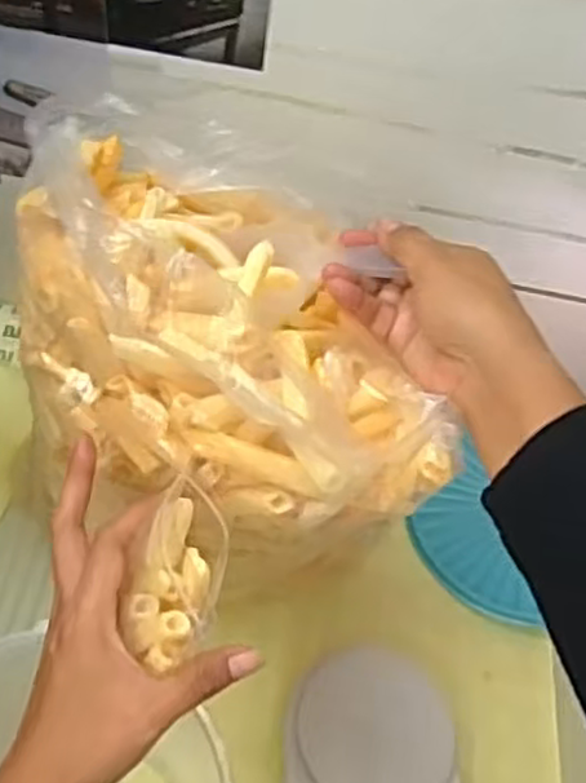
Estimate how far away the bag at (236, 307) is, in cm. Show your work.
Opposite edges: (236, 150), (236, 554)
Actual size: about 24.1 cm
Size in pixels = 554 - 150 = 404 px
Focal length: about 870 px
Distance from the camera = focal length * actual size / size in pixels = 870 * 24.1 / 404 = 51.9 cm
